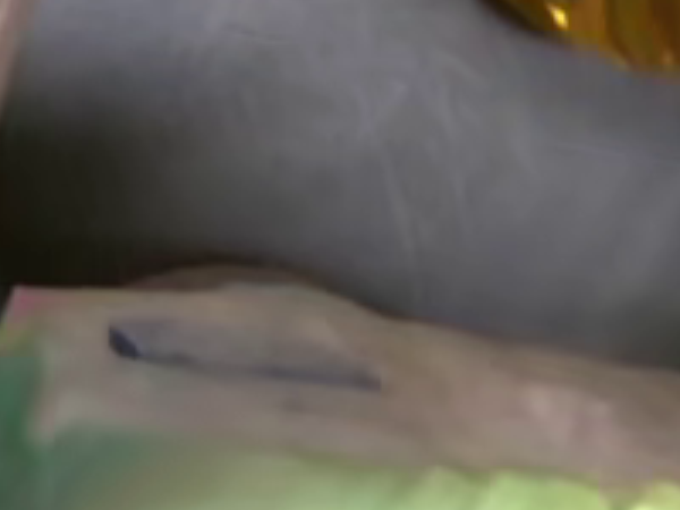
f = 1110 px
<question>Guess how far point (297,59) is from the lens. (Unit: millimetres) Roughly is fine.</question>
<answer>150 millimetres</answer>
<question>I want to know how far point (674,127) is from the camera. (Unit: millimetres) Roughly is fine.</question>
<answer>163 millimetres</answer>
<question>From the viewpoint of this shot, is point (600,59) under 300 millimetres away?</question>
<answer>yes</answer>
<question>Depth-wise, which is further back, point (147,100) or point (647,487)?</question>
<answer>point (147,100)</answer>
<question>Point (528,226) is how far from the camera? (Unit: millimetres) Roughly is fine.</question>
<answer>161 millimetres</answer>
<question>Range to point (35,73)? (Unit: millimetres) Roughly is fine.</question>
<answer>142 millimetres</answer>
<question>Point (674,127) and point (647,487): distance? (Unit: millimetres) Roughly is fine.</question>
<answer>128 millimetres</answer>
